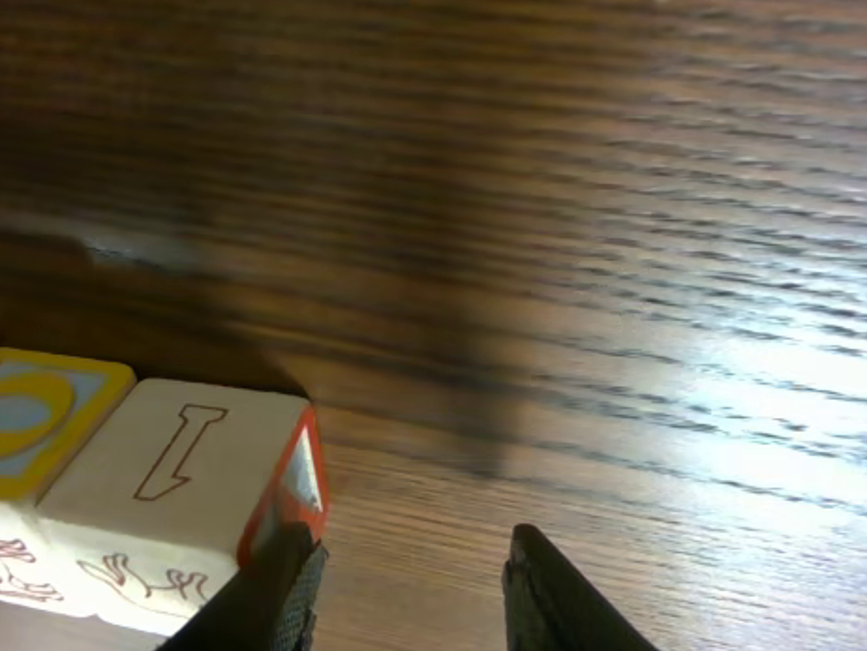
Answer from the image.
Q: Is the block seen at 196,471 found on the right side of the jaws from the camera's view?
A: No.
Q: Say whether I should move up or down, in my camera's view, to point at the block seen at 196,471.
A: Up.
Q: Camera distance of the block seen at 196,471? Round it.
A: 9 cm.
